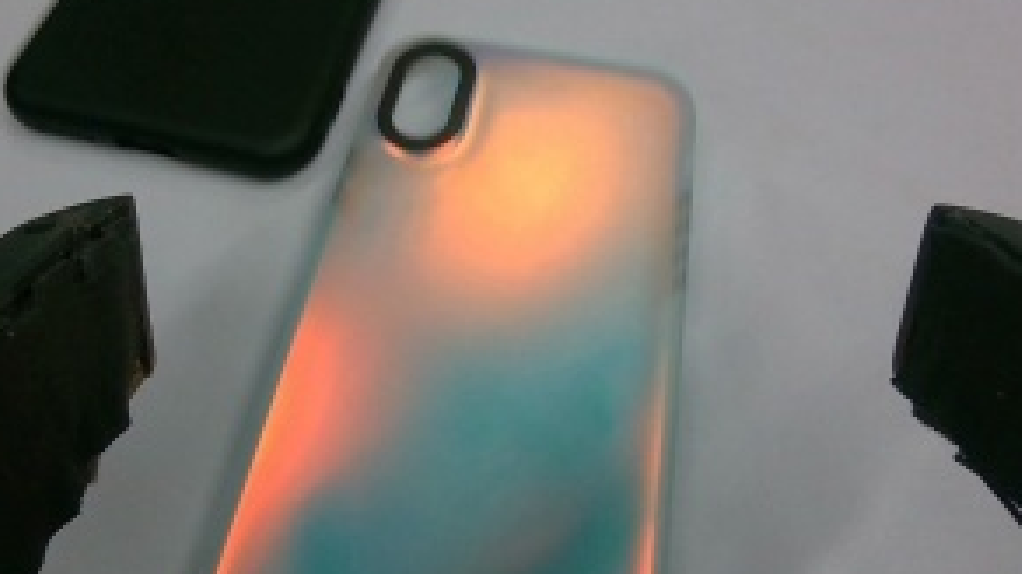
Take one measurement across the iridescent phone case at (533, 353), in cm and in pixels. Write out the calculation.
Physical size ≈ 7.6 cm
Opposite edges: (299, 325), (678, 371)
Apparent size = √((678 - 299)² + (371 - 325)²) = 382 px
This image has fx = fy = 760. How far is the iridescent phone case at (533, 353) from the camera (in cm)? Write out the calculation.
Depth = focal length · physical size / apparent size = 760 · 7.6 / 382 = 15.1 cm
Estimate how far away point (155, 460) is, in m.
0.142
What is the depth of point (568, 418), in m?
0.145
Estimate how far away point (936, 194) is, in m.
0.175
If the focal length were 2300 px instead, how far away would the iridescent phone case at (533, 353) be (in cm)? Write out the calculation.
Depth = focal length · physical size / apparent size = 2300 · 7.6 / 382 = 45.8 cm
